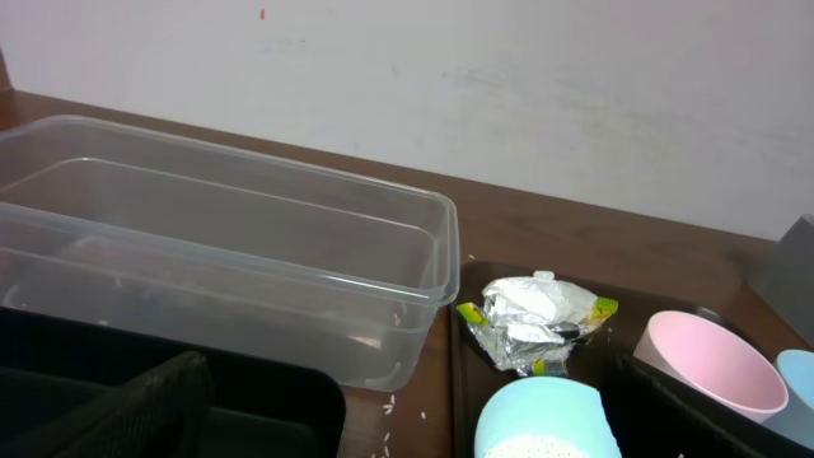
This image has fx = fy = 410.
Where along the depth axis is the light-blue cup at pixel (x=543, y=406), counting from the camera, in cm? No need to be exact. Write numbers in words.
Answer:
twenty-five centimetres
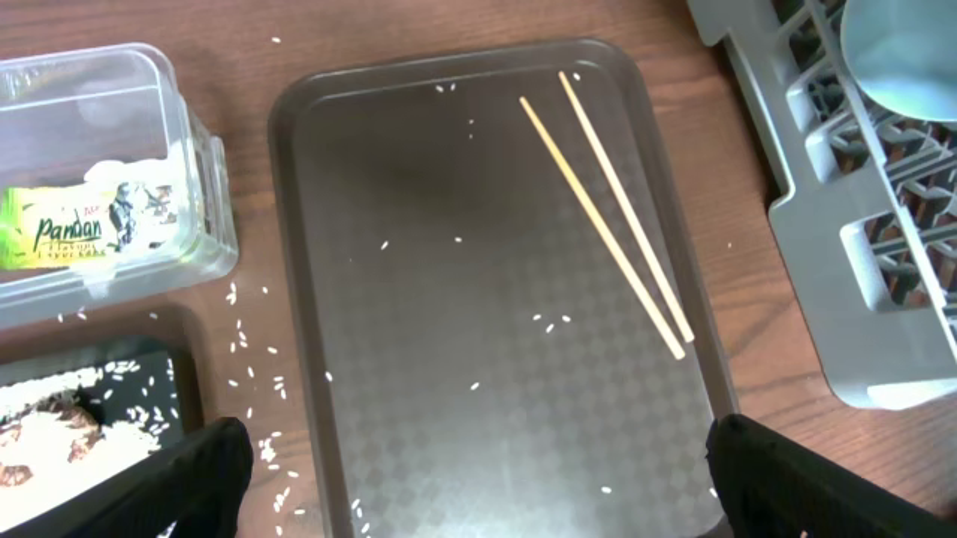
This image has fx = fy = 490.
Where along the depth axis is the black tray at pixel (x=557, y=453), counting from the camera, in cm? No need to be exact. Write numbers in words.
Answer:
thirty-five centimetres
